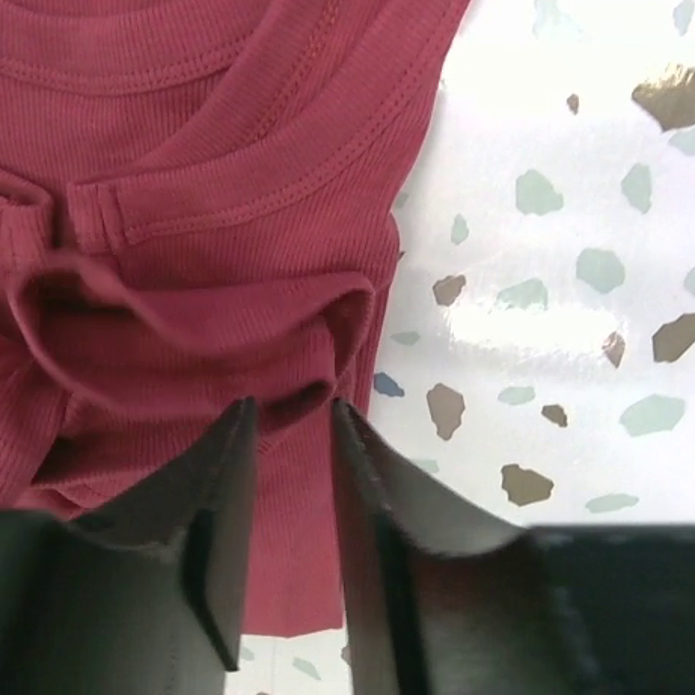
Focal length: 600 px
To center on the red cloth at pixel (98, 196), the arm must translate left.
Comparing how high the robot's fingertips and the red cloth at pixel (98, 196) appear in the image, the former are lower.
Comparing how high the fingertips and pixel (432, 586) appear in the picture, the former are higher.
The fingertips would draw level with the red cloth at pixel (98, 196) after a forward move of 5.9 cm.
